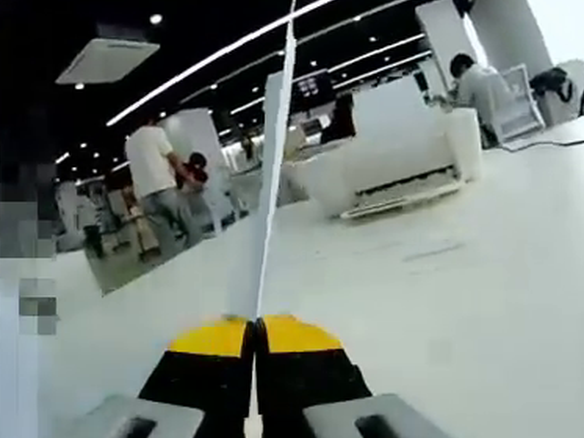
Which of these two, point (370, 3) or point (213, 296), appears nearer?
point (213, 296)

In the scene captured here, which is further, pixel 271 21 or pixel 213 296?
pixel 271 21

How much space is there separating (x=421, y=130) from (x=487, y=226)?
29.3cm

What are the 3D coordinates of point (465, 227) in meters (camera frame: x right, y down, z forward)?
(0.256, 0.021, 0.438)

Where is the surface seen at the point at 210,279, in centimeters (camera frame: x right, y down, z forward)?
(-15.5, 12.0, 62.1)

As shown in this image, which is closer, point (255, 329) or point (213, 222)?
point (255, 329)

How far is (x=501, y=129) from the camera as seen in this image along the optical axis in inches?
88.33

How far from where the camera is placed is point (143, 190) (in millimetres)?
2633

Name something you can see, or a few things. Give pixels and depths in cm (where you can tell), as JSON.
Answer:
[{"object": "white sofa", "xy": [401, 165], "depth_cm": 70.0}, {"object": "white table", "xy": [534, 258]}, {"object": "paper", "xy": [276, 149]}]

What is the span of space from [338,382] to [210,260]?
0.72 m

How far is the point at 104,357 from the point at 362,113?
2.952 ft

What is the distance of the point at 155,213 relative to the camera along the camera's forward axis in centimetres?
271.3

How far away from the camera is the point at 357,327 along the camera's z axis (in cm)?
31.6

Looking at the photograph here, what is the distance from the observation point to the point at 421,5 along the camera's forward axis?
4370 millimetres

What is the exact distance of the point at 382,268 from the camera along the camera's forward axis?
16.88 inches

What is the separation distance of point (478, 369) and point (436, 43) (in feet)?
18.70

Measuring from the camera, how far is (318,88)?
3058 mm

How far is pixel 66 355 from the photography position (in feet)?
1.27
